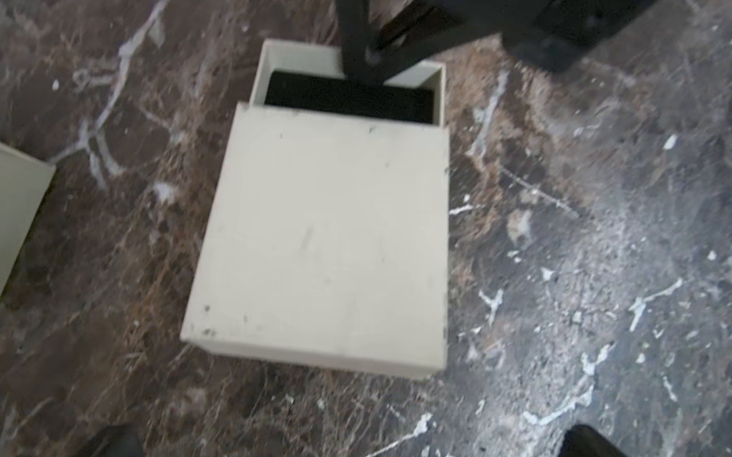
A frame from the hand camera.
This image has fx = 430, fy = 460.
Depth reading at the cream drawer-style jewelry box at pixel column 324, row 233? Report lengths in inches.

about 5.4in

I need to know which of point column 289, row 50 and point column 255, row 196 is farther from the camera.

point column 289, row 50

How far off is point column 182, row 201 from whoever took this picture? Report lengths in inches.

about 7.8in

